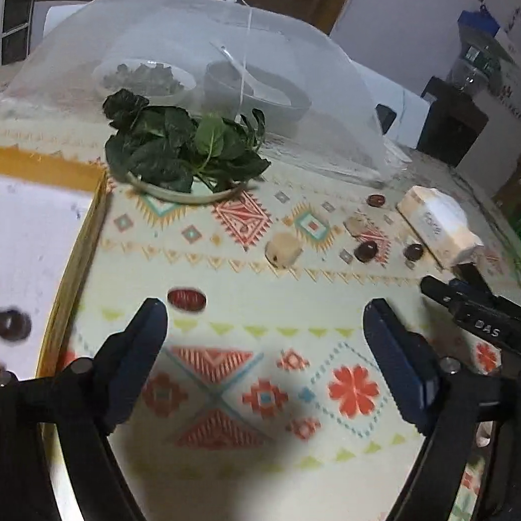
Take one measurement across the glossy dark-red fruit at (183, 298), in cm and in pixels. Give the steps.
Real size ≈ 3.3 cm
Opposite edges: (166, 296), (206, 302)
Apparent size = sqrt((206 - 166)^2 + (302 - 296)^2) = 40 px
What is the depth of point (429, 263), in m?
0.418
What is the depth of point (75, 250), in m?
0.194
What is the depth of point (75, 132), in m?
0.348
